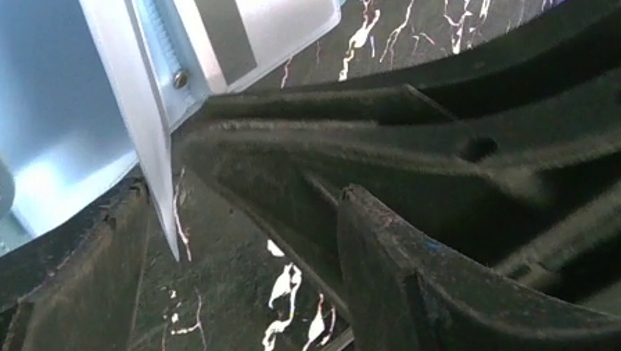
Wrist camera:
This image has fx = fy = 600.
Tell me the distance from the viewpoint to the point at column 494, row 10. [cm] Roughly is fine. Spell it out.
thirty-six centimetres
the camera and the point at column 376, row 264 more than 7 centimetres apart? Answer yes or no.
yes
Work out which of the point at column 398, row 161 and the point at column 370, row 14 is closer to the camera.
the point at column 398, row 161
When you look at this photo, can you tell me which of the two, the point at column 301, row 230 or the point at column 236, row 215, is positioned farther away from the camera that took it?
the point at column 236, row 215
So how far away from us is the point at column 402, row 265 in this picture? [cm] Roughly is fine. Spell it out.
ten centimetres
how far is it the point at column 398, row 161 to the point at column 494, row 10
[cm] Roughly is fine. Spell it out.
twenty-five centimetres
